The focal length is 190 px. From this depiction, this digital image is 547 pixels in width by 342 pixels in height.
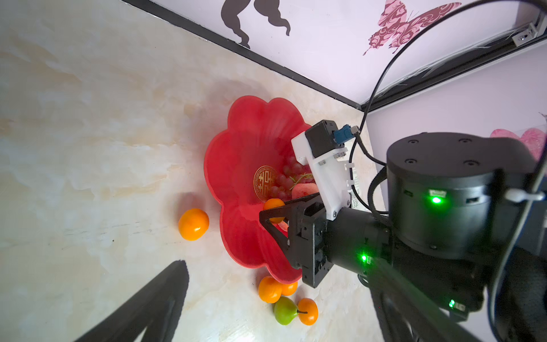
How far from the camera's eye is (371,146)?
683mm

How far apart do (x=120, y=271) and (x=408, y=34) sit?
2.207 feet

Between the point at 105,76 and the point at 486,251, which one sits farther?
the point at 105,76

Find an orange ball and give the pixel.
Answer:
[273,206]

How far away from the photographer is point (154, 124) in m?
0.23

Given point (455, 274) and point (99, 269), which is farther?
point (99, 269)

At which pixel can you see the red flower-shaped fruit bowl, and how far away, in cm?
(246, 148), 30.3 cm

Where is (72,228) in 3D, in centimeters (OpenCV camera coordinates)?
(-17.7, 5.3, 16.6)

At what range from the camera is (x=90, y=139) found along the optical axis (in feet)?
0.61

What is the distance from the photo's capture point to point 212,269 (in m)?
0.24

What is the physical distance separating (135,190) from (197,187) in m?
0.06

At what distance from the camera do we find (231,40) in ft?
1.18

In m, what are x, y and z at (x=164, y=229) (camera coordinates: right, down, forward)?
(-0.124, 0.068, 0.211)

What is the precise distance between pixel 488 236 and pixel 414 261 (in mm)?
49

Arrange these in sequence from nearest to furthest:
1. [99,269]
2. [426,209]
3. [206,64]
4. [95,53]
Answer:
[426,209], [99,269], [95,53], [206,64]

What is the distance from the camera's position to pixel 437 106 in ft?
2.01

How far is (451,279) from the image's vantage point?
0.13 meters

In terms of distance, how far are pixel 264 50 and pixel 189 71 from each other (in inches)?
7.64

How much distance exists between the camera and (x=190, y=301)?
0.699 feet
